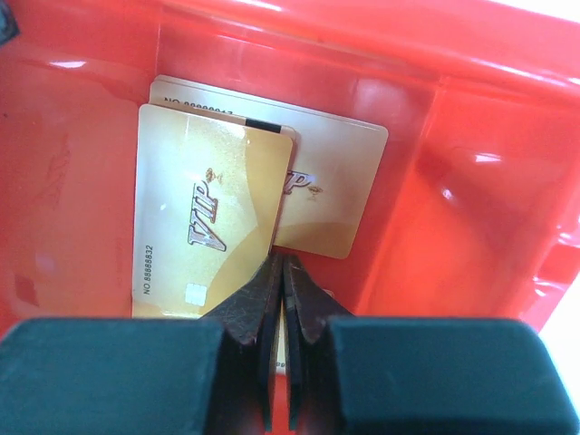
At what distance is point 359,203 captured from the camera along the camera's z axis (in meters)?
0.145

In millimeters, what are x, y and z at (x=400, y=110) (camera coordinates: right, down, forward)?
(41, -39, 130)

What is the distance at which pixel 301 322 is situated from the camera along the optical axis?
0.077 meters

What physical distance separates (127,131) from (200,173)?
31 mm

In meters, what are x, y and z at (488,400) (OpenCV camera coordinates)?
(0.017, 0.015, 0.029)

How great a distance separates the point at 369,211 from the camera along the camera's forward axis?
149 millimetres

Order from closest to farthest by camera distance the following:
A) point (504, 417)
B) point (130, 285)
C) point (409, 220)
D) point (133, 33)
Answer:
point (504, 417)
point (133, 33)
point (409, 220)
point (130, 285)

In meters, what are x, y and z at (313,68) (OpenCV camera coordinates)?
(0.009, -0.051, 0.124)

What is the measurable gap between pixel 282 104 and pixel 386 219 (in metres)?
0.064

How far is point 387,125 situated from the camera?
0.434 ft

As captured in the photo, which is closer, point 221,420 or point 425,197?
point 221,420

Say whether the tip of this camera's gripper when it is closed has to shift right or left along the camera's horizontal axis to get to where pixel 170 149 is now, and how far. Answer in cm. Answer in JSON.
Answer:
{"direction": "left", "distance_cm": 4.2}

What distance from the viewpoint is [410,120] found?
0.131 meters

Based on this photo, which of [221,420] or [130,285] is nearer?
[221,420]

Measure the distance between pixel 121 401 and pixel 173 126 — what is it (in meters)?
0.118

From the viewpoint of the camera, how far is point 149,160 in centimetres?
13.8

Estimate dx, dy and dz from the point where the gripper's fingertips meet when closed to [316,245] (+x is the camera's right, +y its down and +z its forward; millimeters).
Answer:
(15, -6, 4)

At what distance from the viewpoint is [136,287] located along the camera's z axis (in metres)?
0.164

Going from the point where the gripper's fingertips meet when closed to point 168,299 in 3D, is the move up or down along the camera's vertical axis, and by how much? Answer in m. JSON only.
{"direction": "down", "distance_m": 0.020}

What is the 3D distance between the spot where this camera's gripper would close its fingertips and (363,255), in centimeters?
3.7

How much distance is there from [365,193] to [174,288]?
0.313ft

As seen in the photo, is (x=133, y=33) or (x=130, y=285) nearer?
(x=133, y=33)

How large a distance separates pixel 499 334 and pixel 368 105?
4.31 inches

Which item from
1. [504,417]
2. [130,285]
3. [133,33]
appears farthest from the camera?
[130,285]

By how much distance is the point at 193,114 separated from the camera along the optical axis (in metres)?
0.131

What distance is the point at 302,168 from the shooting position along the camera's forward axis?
14.0 cm

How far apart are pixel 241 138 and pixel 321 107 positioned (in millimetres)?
31
